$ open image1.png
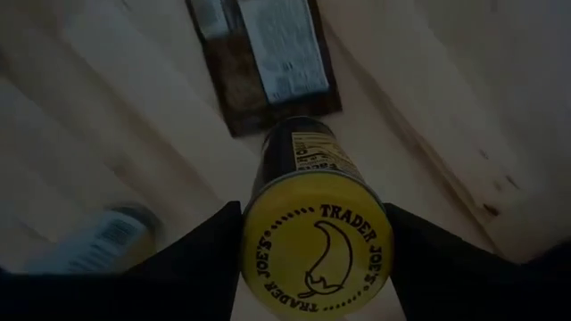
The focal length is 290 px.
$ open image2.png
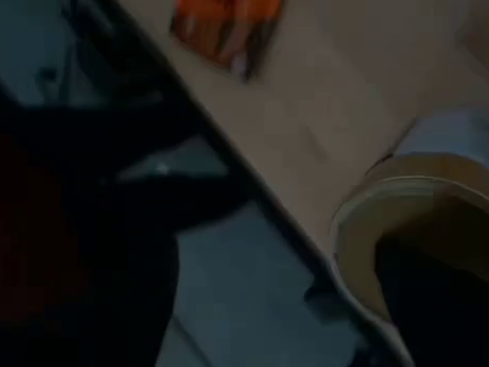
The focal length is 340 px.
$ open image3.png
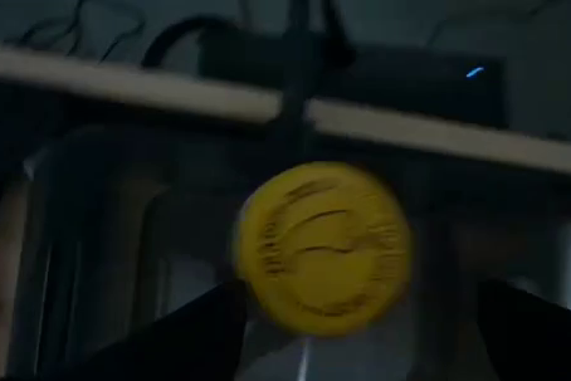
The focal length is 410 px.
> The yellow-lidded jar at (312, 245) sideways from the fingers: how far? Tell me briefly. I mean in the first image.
Maybe 0.3 centimetres to the left.
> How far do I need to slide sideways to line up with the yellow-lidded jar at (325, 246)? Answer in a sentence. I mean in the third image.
My estimate is 1.1 centimetres to the left.
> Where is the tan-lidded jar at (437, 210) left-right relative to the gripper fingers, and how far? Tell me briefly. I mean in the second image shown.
3.8 centimetres to the right, roughly.
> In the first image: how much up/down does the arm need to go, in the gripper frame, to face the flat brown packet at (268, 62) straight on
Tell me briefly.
Around 5.0 centimetres up, I think.
